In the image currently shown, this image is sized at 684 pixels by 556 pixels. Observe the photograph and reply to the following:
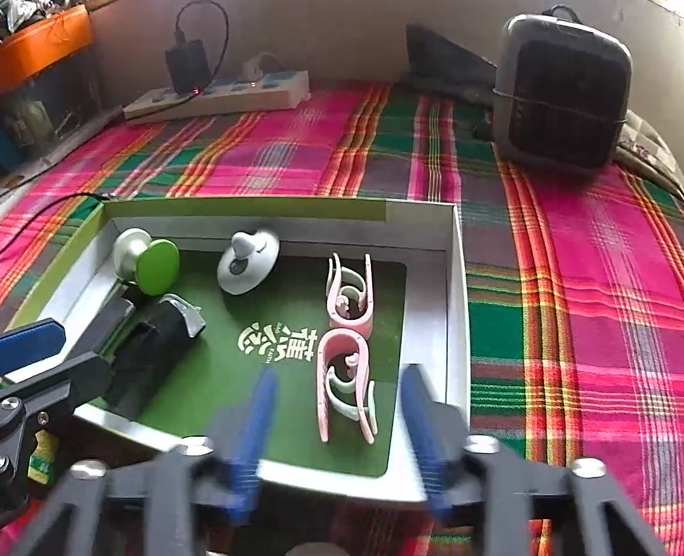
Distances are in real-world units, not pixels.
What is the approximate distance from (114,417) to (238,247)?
0.113 m

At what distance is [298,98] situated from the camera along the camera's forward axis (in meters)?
0.397

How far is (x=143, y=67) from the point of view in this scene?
18.69 inches

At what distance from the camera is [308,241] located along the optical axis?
21.9cm

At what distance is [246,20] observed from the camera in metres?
0.408

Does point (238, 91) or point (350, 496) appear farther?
point (238, 91)

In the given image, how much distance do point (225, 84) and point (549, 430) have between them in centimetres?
48.0

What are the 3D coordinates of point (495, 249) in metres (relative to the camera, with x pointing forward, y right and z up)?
(0.220, 0.097, 0.018)

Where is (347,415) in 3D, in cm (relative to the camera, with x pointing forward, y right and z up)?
(14.7, 0.2, -5.7)

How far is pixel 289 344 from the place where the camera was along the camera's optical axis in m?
0.179

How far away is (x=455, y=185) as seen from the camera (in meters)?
0.265

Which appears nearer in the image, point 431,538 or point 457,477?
point 457,477

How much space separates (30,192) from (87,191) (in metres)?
0.136

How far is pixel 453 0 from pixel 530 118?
224 mm

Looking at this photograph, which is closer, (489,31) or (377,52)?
(489,31)

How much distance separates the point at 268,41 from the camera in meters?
0.429

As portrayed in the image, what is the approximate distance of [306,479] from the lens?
0.135m
